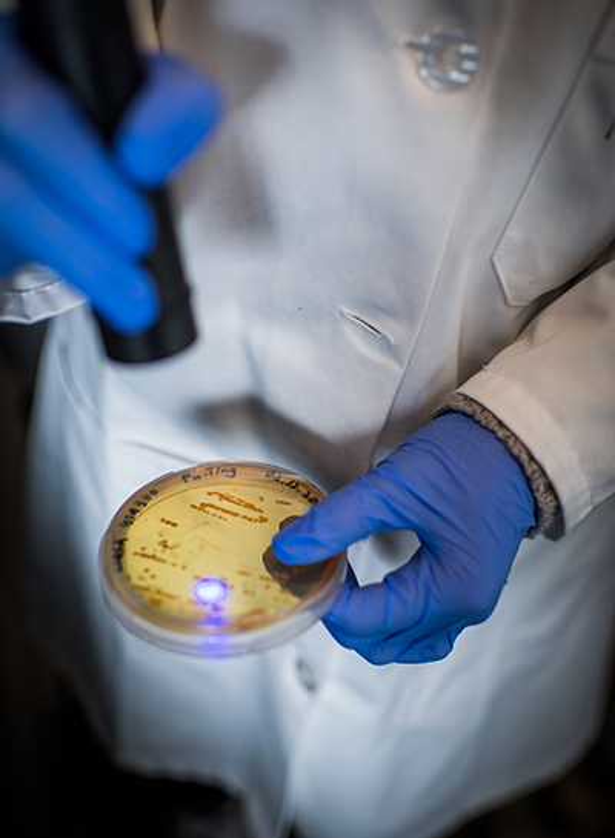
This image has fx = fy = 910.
how far the blue nitrile glove @ (448, 531) from the lab coat cuff @ (523, 458)
(in centimeters) No need to be exact.
4 cm
How wide does the lab coat button @ (446, 57) measure, in centimeters? No need to be exact.
2 cm
Estimate the blue nitrile glove @ (448, 531)'s real width, not how big it looks in the image. (in centimeters) No need to be exact.
10 cm
Camera distance of the blue nitrile glove @ (448, 531), in centimeters? No need to be exact.
36 cm
What's the camera's distance to the lab coat cuff @ (523, 458), in centimeters? No need to be exact.
36 cm
